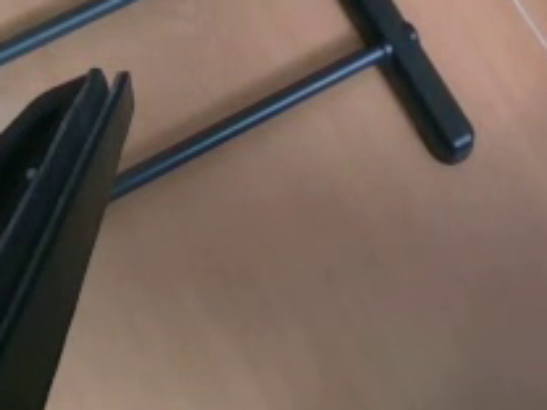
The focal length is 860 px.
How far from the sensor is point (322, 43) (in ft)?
2.689

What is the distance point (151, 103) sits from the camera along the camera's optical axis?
810 mm

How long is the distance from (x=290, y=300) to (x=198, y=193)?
0.129 metres

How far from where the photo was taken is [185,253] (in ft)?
2.575

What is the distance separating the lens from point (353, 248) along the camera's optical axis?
2.555 ft

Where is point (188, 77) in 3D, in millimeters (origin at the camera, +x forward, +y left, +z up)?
(819, 79, 122)

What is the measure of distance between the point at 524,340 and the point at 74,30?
19.87 inches

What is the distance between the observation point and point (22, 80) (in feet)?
2.708

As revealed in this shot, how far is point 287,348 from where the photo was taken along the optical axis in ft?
2.506

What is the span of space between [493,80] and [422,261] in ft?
0.622

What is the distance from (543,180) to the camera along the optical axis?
78.2cm

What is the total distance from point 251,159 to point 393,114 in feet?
0.456

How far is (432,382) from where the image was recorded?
751mm

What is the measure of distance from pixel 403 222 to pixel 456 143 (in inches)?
3.40

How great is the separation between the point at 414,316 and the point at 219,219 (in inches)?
7.65

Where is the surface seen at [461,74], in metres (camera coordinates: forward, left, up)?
(0.807, -0.181, 0.126)

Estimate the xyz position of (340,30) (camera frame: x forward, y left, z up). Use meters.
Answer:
(0.821, -0.066, 0.171)

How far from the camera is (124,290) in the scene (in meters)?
0.781
